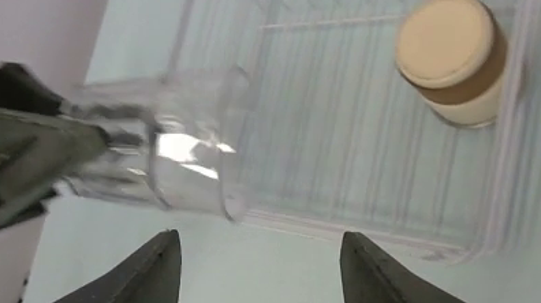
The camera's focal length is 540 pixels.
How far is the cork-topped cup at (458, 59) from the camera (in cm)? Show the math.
Physical size ≈ 7.1 cm
Endpoints: (396, 50), (504, 66)
Apparent size = √((504 - 396)² + (66 - 50)²) = 109 px
Depth = focal length × physical size / apparent size = 540 × 7.1 / 109 = 35.2 cm
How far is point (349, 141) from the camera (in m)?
0.497
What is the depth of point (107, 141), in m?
0.268
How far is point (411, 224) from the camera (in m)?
0.442
